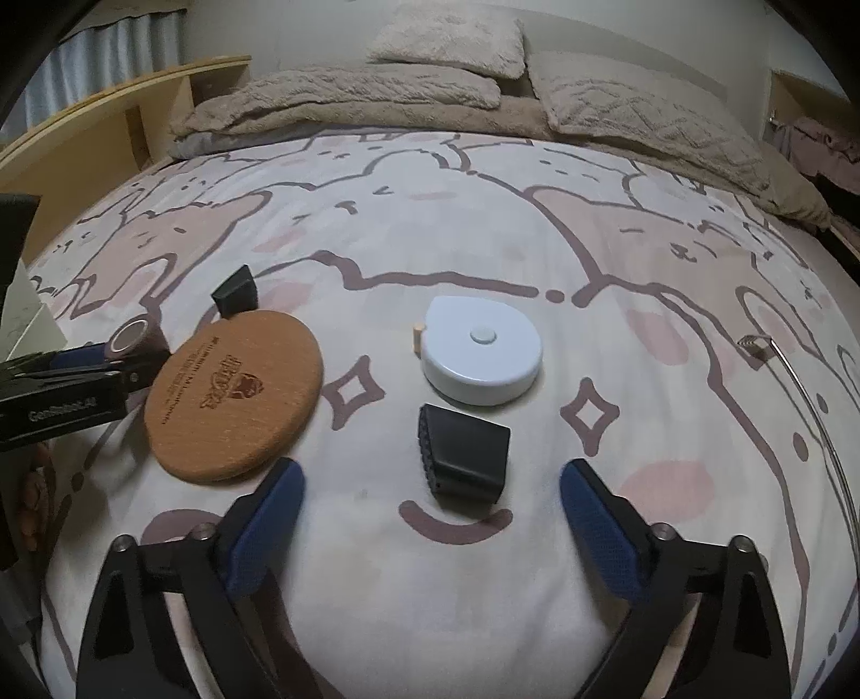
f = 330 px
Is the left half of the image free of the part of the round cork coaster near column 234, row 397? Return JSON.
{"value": "no"}
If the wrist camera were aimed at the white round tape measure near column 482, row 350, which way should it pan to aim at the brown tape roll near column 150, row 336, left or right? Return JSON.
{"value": "left"}
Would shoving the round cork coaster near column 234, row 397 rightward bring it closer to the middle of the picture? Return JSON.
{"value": "yes"}
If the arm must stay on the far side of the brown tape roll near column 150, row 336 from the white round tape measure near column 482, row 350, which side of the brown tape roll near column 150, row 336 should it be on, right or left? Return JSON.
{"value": "left"}
